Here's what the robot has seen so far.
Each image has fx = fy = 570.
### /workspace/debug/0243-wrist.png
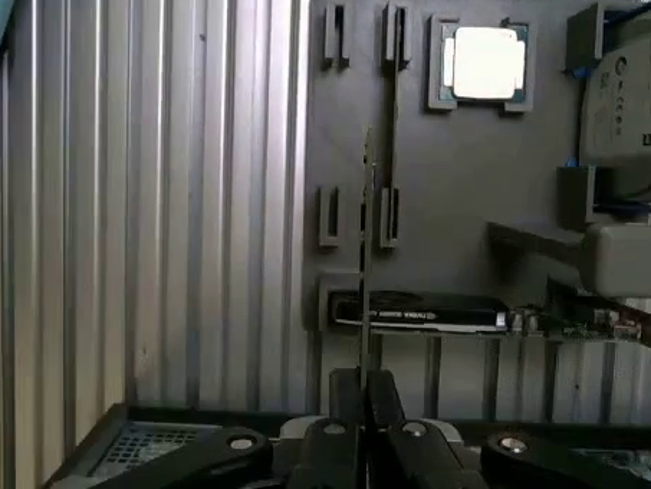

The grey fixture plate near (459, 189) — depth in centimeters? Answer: 35.9
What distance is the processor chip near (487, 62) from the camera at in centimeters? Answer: 33.8
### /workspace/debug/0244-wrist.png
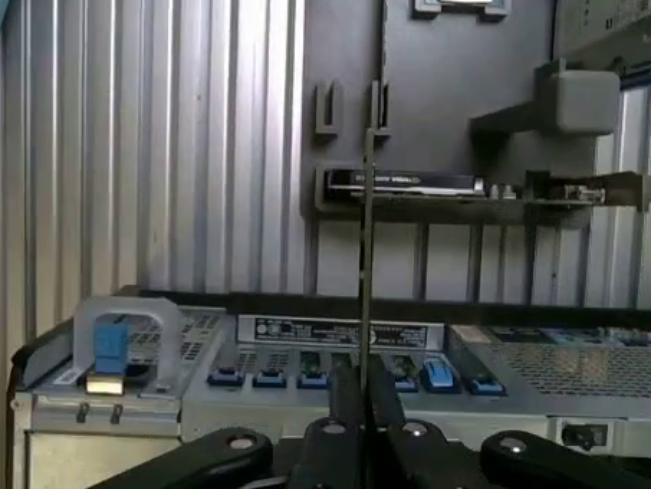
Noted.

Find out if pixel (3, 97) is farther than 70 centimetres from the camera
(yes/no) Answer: no
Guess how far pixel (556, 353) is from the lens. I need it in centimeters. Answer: 34.0
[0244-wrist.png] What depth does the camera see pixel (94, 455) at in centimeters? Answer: 24.2
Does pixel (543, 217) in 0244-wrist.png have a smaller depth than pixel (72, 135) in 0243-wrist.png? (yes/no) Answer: no
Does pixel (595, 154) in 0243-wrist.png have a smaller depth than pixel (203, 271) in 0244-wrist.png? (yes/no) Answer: yes
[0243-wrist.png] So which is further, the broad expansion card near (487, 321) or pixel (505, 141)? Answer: pixel (505, 141)
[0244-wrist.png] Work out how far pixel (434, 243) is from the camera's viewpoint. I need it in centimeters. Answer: 40.8
